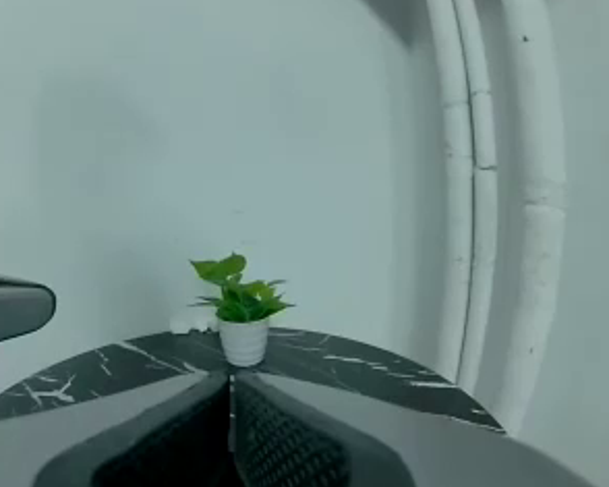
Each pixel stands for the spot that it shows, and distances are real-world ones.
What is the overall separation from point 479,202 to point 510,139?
0.460 ft

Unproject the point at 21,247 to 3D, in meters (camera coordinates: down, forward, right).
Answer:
(0.017, 0.514, -0.614)

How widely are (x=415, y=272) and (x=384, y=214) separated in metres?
0.236

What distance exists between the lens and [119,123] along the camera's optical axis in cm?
58.9

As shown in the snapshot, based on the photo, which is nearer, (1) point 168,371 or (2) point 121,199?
(1) point 168,371

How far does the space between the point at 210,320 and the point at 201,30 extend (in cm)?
73.1

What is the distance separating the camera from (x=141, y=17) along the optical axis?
0.574 metres

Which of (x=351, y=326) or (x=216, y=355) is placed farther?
(x=351, y=326)

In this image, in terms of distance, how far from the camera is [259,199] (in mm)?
776

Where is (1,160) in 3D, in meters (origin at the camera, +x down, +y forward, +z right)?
(-0.179, 0.468, -0.652)

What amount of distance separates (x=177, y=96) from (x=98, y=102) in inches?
7.28

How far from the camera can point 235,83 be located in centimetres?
70.8

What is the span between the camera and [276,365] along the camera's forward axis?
23.12 inches

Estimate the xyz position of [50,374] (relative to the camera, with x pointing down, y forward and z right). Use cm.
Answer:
(26.3, 45.3, -47.0)

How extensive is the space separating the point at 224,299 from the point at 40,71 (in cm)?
66.0

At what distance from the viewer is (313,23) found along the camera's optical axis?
79.2cm

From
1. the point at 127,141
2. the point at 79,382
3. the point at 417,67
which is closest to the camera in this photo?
the point at 79,382

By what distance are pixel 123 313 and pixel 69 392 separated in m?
0.252

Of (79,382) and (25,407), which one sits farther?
(79,382)

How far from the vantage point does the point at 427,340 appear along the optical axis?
1027mm

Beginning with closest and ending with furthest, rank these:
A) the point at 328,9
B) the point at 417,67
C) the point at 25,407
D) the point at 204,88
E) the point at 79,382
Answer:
the point at 25,407
the point at 79,382
the point at 204,88
the point at 328,9
the point at 417,67

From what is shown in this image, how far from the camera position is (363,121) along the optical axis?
35.50 inches

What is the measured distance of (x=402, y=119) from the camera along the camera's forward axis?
974mm
